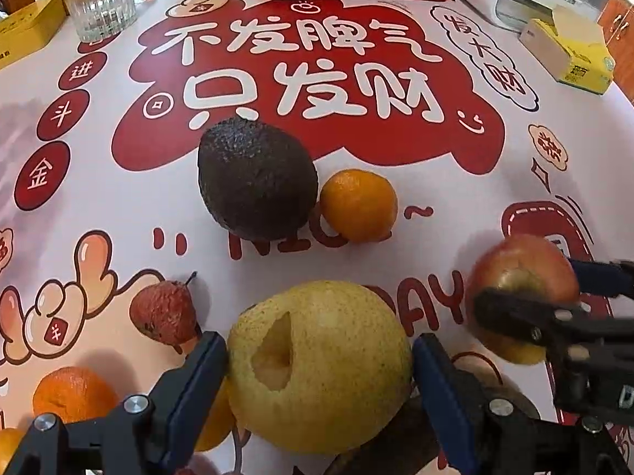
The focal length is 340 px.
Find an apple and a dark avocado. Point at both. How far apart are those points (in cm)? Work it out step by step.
Apple: at (525, 263), depth ≈ 13.3 cm
Dark avocado: at (256, 174), depth ≈ 14.4 cm
Difference in the image plane ≈ 12.8 cm
Depth difference = 14.4 - 13.3 = 1.1 cm
Straight-line distance = √(difference in the image plane² + depth difference²) = √(12.8² + 1.1²) = 12.8 cm
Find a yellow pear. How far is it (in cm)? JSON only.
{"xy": [321, 355], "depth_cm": 9.4}
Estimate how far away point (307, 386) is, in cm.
9.1
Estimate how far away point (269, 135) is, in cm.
15.4
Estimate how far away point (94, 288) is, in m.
0.161
